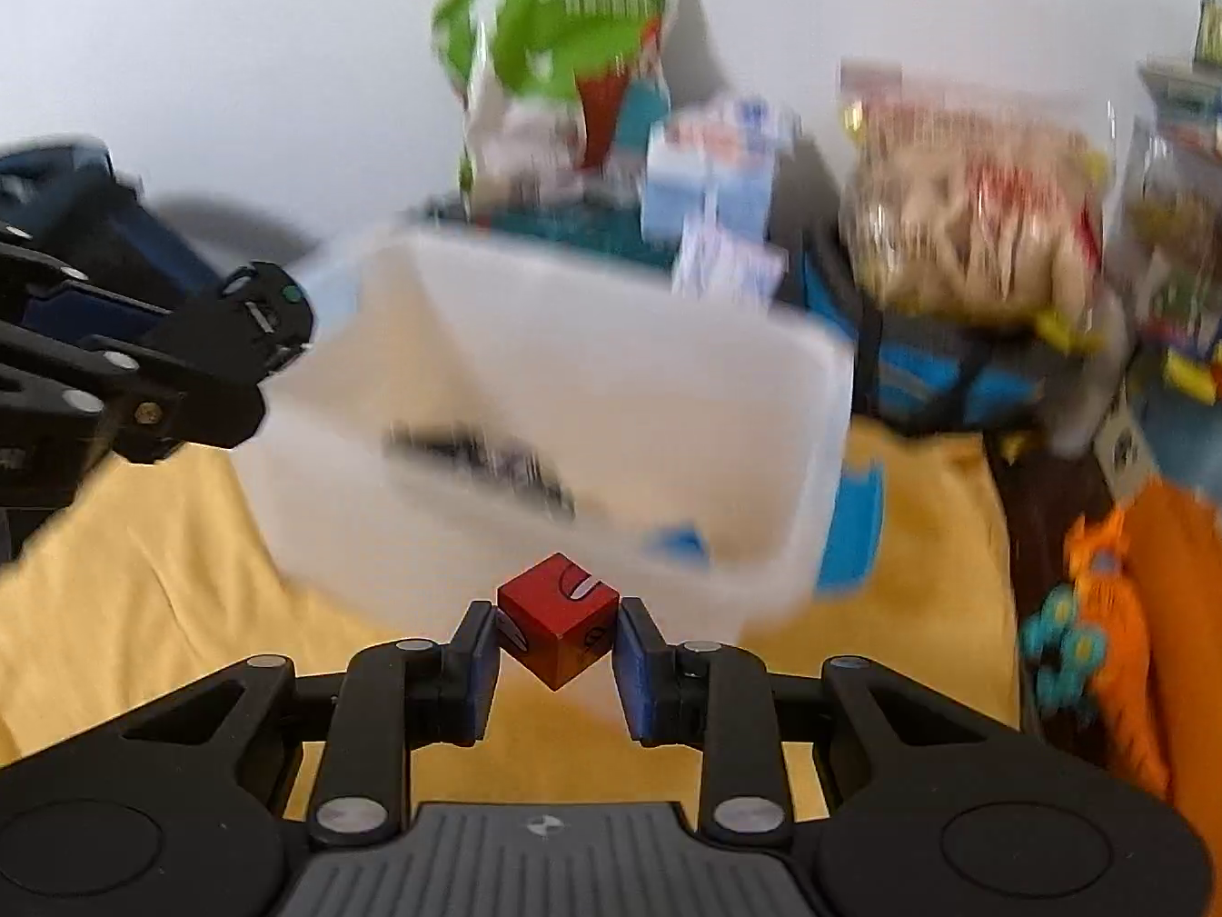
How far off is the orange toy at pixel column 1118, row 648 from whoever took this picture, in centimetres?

Maybe 26.6 centimetres.

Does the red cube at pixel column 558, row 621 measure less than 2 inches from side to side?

Yes

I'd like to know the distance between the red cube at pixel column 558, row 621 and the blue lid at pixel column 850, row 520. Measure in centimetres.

Around 18.0 centimetres.

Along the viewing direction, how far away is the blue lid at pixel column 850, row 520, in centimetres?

Approximately 25.9 centimetres.

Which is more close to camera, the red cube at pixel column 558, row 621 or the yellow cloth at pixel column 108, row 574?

The red cube, I think.

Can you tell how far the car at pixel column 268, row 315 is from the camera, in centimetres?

15.4 centimetres or so.

